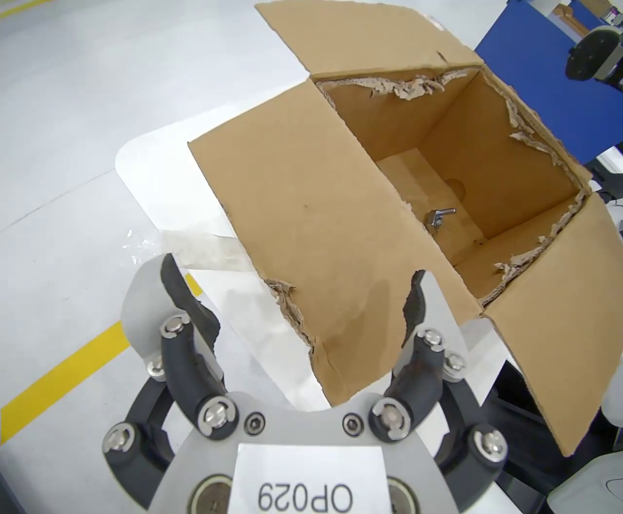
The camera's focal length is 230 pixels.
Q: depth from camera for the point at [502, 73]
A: 79.8 cm
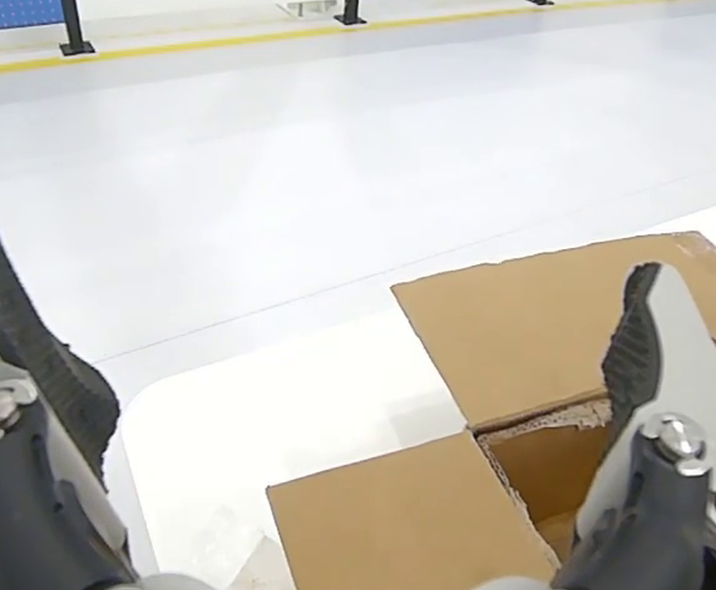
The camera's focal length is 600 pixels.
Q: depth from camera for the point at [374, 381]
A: 57.5 cm
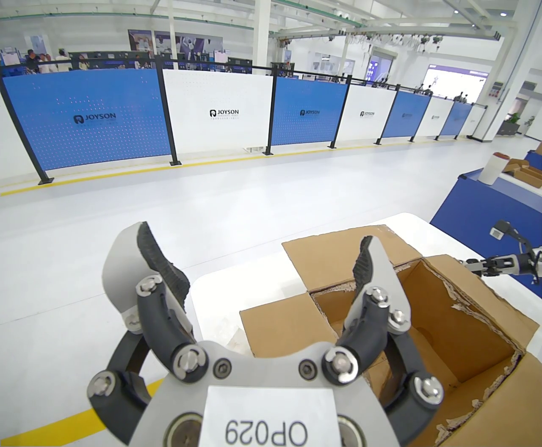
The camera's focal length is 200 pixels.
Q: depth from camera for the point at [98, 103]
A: 193.2 cm
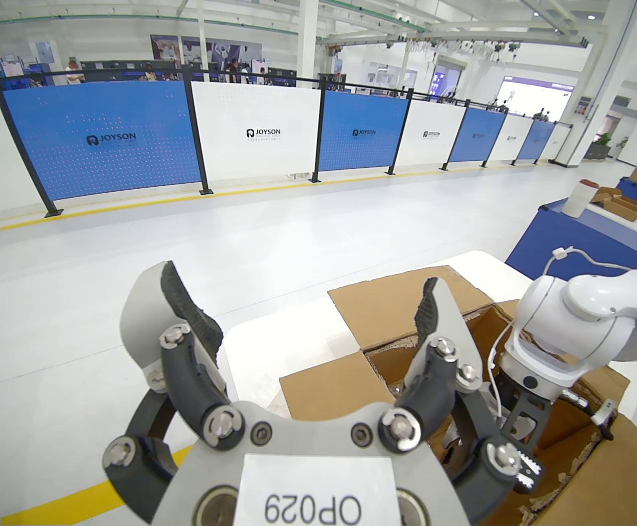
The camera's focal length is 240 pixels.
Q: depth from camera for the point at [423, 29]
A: 513.6 cm
